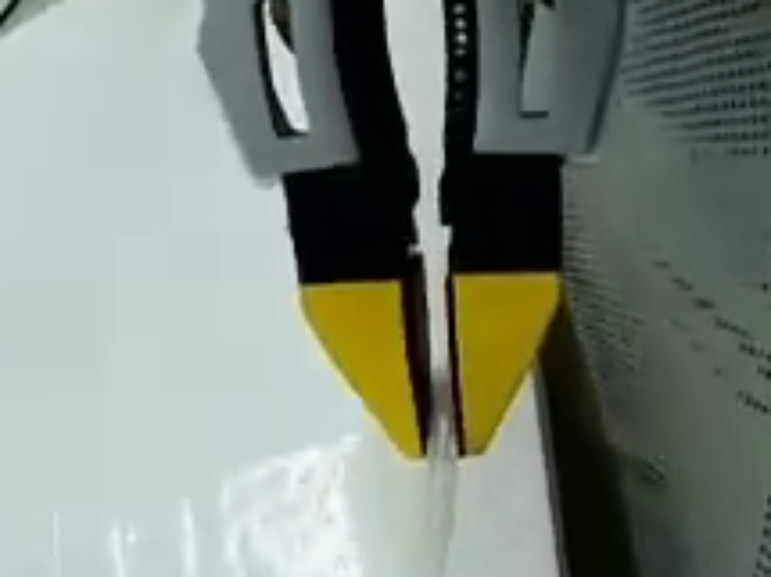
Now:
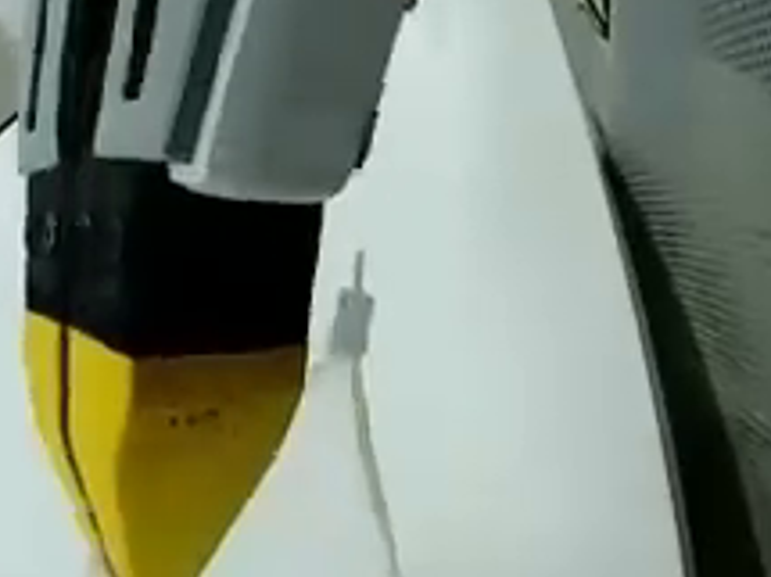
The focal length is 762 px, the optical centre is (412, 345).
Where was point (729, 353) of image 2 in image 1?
[614, 381]
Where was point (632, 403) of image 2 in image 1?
[513, 422]
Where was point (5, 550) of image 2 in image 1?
out of view
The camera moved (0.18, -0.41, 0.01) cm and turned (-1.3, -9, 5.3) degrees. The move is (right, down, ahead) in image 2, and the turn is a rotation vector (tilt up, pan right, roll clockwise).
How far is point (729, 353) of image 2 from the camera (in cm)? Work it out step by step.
Match in image 1: (614, 381)
Lens distortion: too large to triangulate
Depth by eye ≈ 22.9 cm
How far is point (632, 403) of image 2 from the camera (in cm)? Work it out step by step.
Match in image 1: (513, 422)
Lens distortion: too large to triangulate
Depth by eye ≈ 24.5 cm
